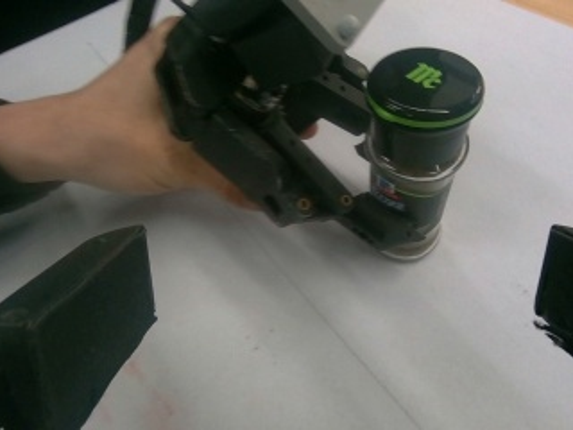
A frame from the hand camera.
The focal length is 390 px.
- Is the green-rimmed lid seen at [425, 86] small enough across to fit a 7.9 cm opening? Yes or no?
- Yes
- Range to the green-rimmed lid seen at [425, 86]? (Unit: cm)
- 13.3 cm
